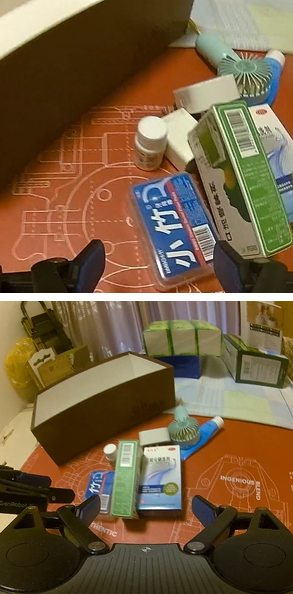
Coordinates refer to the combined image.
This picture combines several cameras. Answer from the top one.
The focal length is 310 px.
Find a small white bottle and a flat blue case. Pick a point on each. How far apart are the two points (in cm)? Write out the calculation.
Small white bottle: pixel (152, 142), depth ≈ 24.7 cm
Flat blue case: pixel (174, 229), depth ≈ 22.1 cm
Gap in the image plane ≈ 6.7 cm
Depth gap = 24.7 - 22.1 = 2.6 cm
Total distance = sqrt(gap in the image plane^2 + depth gap^2) = sqrt(6.7^2 + 2.6^2) = 7.2 cm
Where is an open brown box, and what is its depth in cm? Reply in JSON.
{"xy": [68, 73], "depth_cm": 24.3}
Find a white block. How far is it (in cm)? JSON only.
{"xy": [182, 140], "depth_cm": 27.3}
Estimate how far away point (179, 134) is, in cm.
27.7
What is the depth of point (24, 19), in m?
0.383
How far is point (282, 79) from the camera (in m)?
0.387
